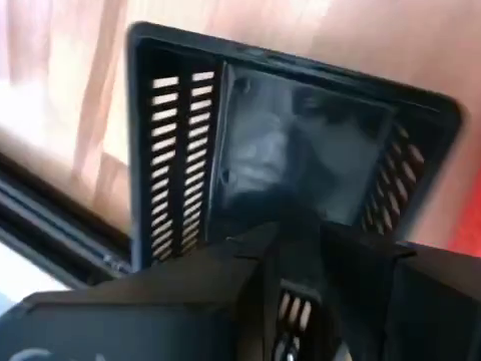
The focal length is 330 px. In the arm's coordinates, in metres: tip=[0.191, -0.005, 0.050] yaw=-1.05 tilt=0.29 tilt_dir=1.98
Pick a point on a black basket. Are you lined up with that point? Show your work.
Black basket: pixel (239, 146)
Spot straight below the gripper: (324, 180)
Offset right in the picture ≈ -0.048 m
Offset up in the picture ≈ 0.015 m
Picture right, in the arm's axes = (cos(yaw), sin(yaw)) = (cos(-1.05), sin(-1.05)) = (0.498, -0.867)
Picture up, in the arm's axes = (-sin(yaw), cos(yaw)) = (0.867, 0.498)
Move = offset right × picture right + offset up × picture up = -0.048 × (0.498, -0.867) + 0.015 × (0.867, 0.498) = (-0.011, 0.049) m
Goal = tip + move = (0.191, -0.005) + (-0.011, 0.049) = (0.180, 0.044) m
Length of the move = √((-0.011)² + 0.049²) = 0.050 m
Lined up (within 0.02 m)? 0.050 ≥ 0.02, so no
